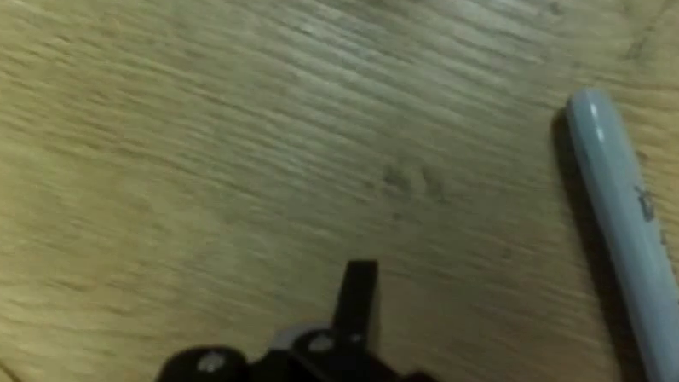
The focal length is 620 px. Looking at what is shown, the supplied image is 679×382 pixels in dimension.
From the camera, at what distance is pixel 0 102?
18.2 cm

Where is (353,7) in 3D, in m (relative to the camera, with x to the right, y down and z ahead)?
(0.004, -0.052, 0.182)

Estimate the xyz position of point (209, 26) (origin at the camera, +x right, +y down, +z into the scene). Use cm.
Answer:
(-3.6, -4.5, 18.3)

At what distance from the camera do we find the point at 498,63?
0.179 meters

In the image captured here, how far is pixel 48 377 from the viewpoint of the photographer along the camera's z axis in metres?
0.174

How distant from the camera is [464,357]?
17.1 centimetres

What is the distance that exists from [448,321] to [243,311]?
0.057 meters

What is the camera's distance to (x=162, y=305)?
0.175 metres

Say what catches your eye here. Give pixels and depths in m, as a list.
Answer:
- marker [636, 252]: 0.156 m

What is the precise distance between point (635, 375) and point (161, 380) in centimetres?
13.2

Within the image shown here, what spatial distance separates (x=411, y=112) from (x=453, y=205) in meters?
0.029

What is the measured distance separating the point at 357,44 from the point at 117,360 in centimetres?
10.8

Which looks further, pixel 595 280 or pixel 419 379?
pixel 595 280

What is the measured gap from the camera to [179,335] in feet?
0.569

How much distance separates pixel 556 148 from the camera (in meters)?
0.176

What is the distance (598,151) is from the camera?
0.528 ft

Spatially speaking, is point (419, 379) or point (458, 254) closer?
point (419, 379)
